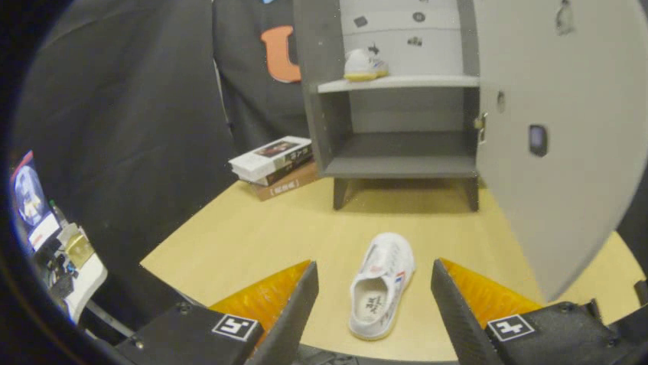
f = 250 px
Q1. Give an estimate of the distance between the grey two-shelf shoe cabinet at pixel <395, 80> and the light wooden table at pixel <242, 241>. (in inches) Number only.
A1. 21

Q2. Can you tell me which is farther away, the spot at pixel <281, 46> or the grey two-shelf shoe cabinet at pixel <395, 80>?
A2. spot at pixel <281, 46>

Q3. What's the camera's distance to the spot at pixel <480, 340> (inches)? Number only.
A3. 2

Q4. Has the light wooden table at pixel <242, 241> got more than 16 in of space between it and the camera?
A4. yes

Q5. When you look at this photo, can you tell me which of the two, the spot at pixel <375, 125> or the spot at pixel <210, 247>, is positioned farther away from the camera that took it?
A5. spot at pixel <375, 125>

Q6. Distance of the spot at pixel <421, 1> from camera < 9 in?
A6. no

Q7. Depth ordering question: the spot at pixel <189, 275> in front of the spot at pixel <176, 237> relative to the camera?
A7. yes

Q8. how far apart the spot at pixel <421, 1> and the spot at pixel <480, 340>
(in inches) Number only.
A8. 33

